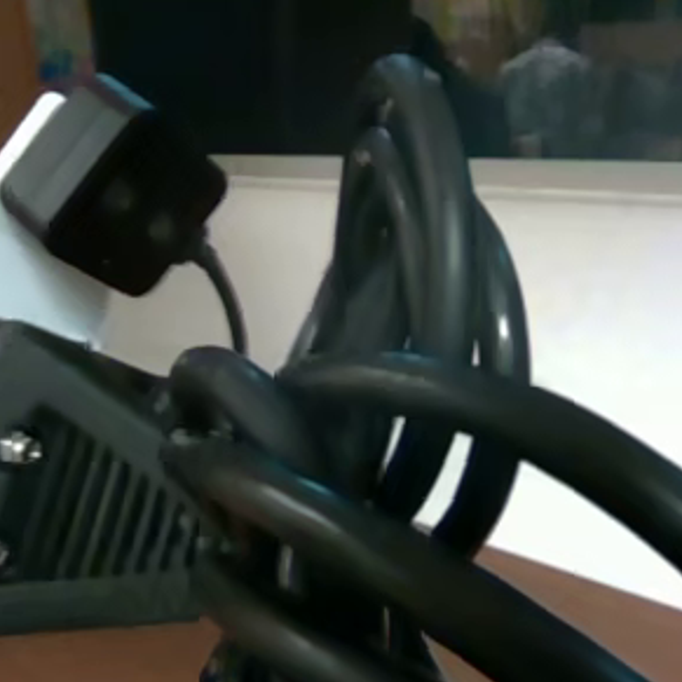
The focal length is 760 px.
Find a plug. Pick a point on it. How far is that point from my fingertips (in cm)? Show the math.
Where the fingertips would meet: pixel (341, 634), depth ~ 9.5 cm
Plug: pixel (111, 186), depth ~ 18.3 cm
Ahead = object depth - fingertip depth = 18.3 - 9.5 = 8.8 cm
Right of the fingertips ~ -5.6 cm
Down from the fingertips ~ -7.6 cm
Total distance = sqrt(ahead**2 + right**2 + down**2) = sqrt(8.8**2 + (-5.6)**2 + (-7.6)**2) = 12.9 cm
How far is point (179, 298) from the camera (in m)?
0.986
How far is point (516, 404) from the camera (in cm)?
7.0
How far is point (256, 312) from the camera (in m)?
0.909
